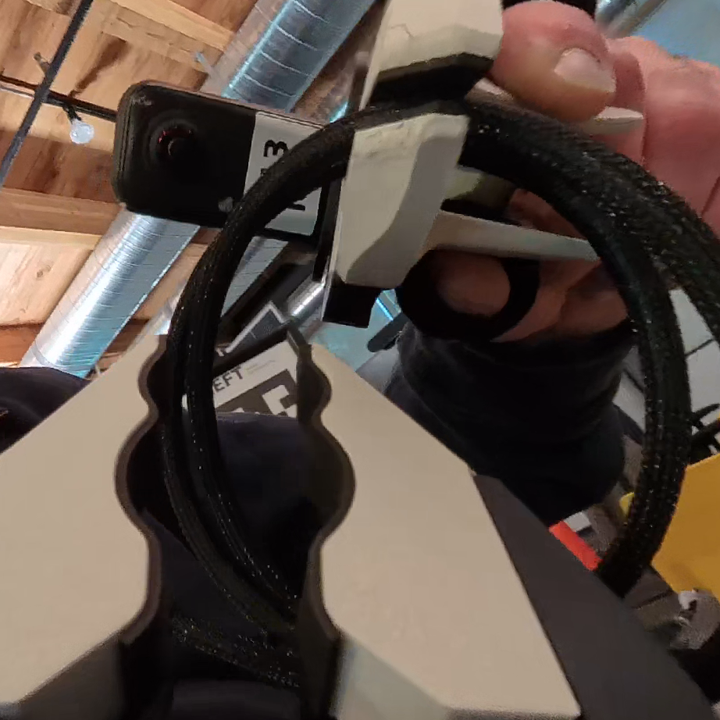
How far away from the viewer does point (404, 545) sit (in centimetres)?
8.3

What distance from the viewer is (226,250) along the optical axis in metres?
0.145

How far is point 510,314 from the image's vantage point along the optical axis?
0.562 ft

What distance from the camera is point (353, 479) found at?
9.3 centimetres

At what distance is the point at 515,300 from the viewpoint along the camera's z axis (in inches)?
6.68

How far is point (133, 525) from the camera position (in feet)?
0.255

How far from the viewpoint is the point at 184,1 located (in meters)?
3.165

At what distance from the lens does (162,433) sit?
0.450ft
